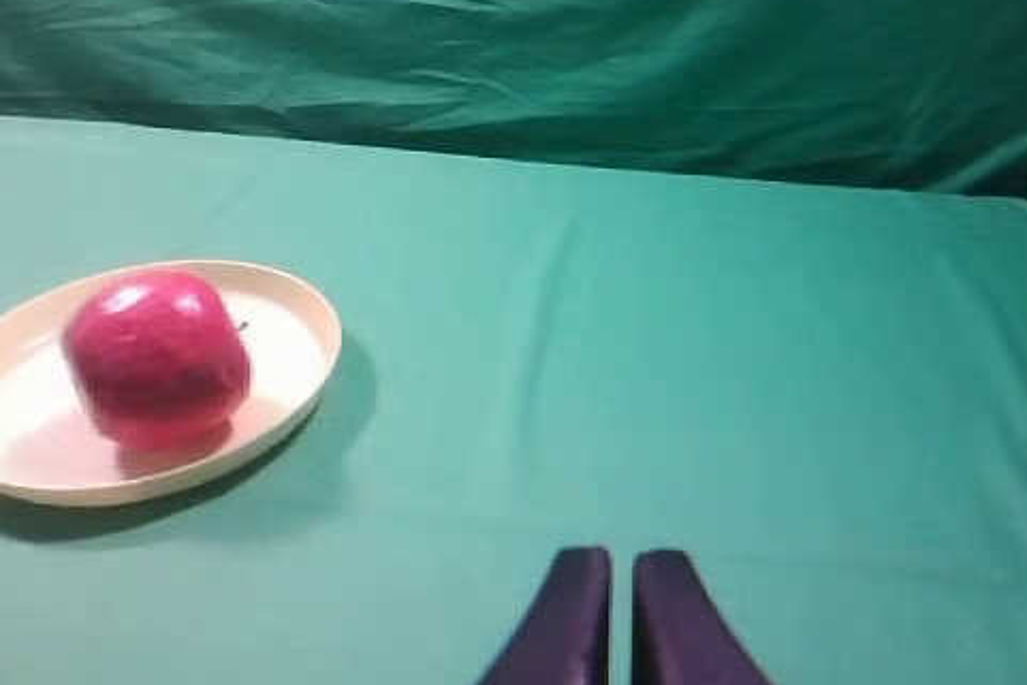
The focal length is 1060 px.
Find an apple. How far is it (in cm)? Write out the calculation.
Location: (156, 355)
Endpoints: (117, 281), (196, 439)
Span in the image = √((196 - 117)² + (439 - 281)²) = 177 px
Actual span ≈ 7.8 cm
Distance from the camera = focal length · actual span / span in the image = 1060 · 7.8 / 177 = 46.7 cm
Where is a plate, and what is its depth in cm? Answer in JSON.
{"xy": [9, 421], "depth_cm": 50.7}
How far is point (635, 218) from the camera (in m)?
0.686
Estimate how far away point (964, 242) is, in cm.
66.9
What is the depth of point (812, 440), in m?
0.511
